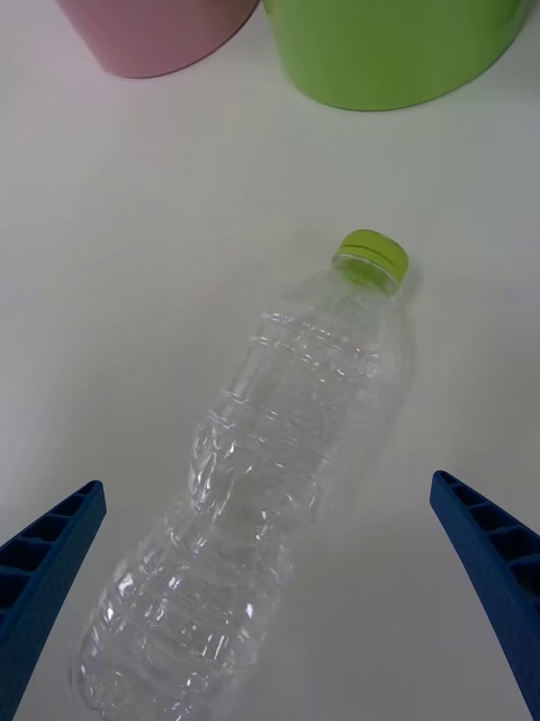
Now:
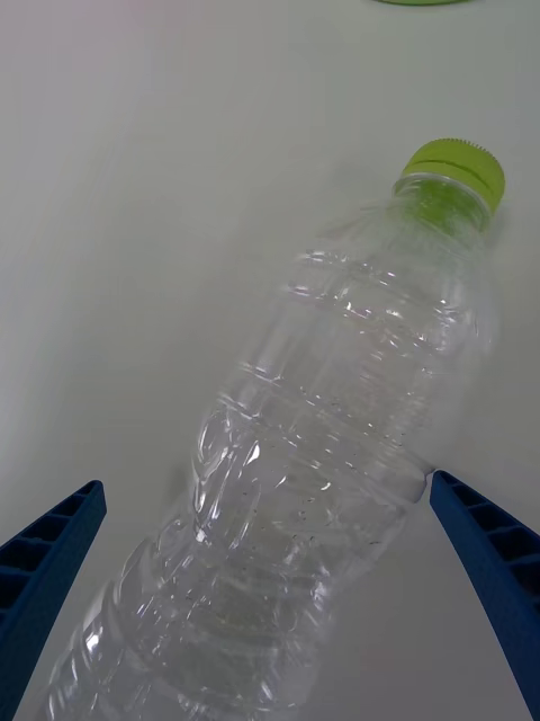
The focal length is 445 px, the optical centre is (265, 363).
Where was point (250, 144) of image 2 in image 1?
[229, 214]
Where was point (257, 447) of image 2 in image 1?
[232, 447]
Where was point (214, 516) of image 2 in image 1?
[204, 496]
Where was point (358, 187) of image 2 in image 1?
[312, 252]
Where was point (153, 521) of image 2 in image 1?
[153, 513]
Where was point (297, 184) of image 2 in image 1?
[266, 248]
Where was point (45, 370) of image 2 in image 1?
[64, 394]
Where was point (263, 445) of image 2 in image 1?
[238, 446]
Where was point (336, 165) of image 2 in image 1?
[296, 233]
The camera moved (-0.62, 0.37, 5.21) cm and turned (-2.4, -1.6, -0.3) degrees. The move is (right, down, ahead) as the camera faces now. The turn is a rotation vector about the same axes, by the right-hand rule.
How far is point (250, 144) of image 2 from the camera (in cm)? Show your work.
In image 1: (229, 214)
Lens distortion: small
With the camera's turn undone = (229, 214) rotated by (2.4, 1.6, 0.3) degrees = (242, 193)
Shift in y = 193 − 144 = 49 px
Pixels from centre = 193 − 363 = -170 px
Depth = (focal length × move down − pixels from centre × move ahead) / shift = (445 × 0.37 − (-170) × 5.21) / 49 = (164.65 − (-885.7)) / 49 = 1050.35 / 49 = 21.4 cm
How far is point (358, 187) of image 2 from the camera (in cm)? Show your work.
In image 1: (312, 252)
Lens distortion: small
With the camera's turn undone = (312, 252) rotated by (2.4, 1.6, 0.3) degrees = (326, 232)
Shift in y = 232 − 187 = 45 px
Pixels from centre = 232 − 363 = -131 px
Depth = (focal length × move down − pixels from centre × move ahead) / shift = (445 × 0.37 − (-131) × 5.21) / 45 = (164.65 − (-682.51)) / 45 = 847.16 / 45 = 18.8 cm
